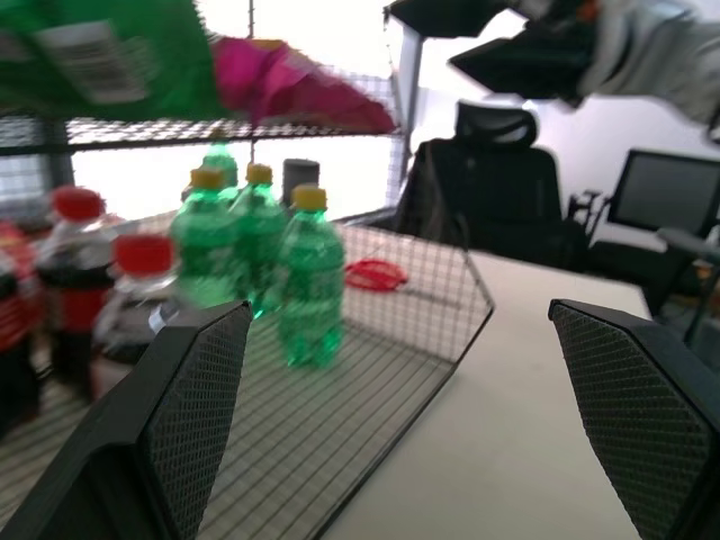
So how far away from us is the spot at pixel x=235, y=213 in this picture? About 41.3 centimeters.
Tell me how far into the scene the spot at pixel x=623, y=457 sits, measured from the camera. About 7.5 centimeters.
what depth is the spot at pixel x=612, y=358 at About 7.8 centimeters.
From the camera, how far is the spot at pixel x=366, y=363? About 41.2 centimeters.
